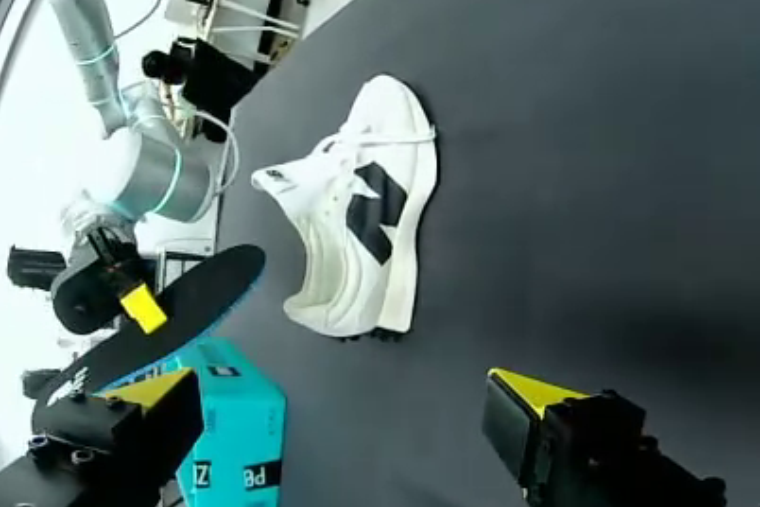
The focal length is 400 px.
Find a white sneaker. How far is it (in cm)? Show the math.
Position in the image: (354, 197)
Endpoints: (340, 126), (356, 334)
Span in the image = √((356 - 340)² + (334 - 126)²) = 209 px
Real span ≈ 21.3 cm
Depth = focal length · real span / span in the image = 400 · 21.3 / 209 = 40.8 cm
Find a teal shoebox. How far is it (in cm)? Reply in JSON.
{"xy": [227, 479], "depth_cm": 55.9}
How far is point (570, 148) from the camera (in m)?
0.274
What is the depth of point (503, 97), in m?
0.336
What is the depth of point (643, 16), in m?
0.213
